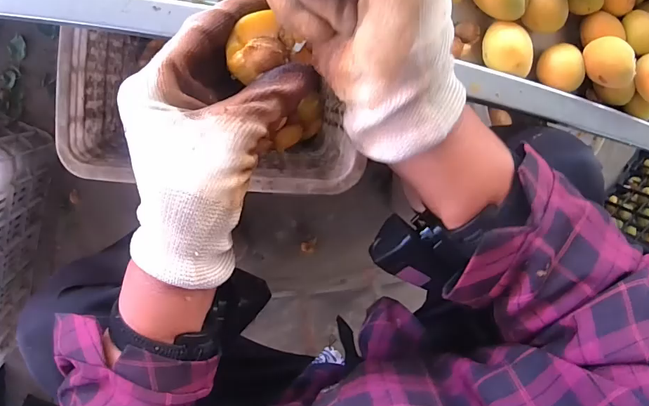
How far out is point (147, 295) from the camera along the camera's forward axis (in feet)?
0.690

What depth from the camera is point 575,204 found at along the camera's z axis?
8.91 inches

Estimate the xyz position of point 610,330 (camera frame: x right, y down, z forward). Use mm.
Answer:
(164, 79, 201)

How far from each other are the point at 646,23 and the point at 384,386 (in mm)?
407

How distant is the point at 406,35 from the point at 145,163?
136mm

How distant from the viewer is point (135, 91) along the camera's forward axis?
19.0cm

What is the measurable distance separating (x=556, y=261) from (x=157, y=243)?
0.720 ft

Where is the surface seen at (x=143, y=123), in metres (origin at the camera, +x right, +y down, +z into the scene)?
(-0.087, -0.037, 0.193)

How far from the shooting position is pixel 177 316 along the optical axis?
0.216 meters

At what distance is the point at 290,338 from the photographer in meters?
0.845

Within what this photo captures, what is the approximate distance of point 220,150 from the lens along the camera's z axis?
192 mm

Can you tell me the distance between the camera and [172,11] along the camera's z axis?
0.255m

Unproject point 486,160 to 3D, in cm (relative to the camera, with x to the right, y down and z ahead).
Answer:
(8.1, -1.9, 20.5)

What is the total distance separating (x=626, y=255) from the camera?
22.6 cm

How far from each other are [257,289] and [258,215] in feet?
1.693

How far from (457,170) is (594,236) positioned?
0.111 meters

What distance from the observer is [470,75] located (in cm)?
30.2

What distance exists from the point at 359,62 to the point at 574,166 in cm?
19.9
